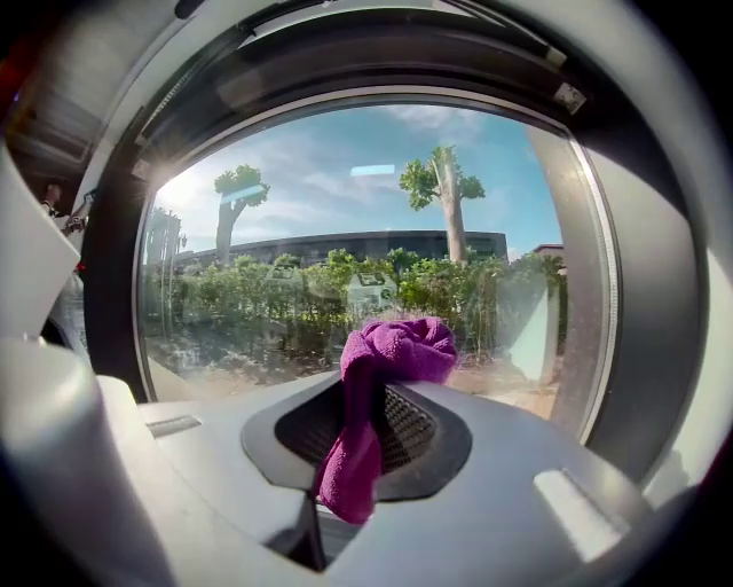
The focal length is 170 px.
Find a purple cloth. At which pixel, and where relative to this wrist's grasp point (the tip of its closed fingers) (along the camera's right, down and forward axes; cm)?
[402, 351], offset (2.9, -1.6, -1.1)

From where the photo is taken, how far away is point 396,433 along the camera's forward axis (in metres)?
0.07

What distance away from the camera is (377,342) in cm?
10.2

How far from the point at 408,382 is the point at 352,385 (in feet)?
0.10

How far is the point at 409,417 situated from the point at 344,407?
4.2cm

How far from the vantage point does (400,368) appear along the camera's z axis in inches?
3.69

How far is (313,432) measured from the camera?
0.07 m

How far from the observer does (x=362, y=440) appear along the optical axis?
8.7cm

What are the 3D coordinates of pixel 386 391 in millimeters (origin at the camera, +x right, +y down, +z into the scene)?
(12, 55, 82)

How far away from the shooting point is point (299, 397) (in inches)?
2.62

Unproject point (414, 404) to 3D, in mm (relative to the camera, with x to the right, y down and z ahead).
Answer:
(22, 51, 65)

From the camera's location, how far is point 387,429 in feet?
0.27

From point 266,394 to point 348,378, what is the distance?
0.143ft

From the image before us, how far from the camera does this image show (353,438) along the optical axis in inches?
3.44
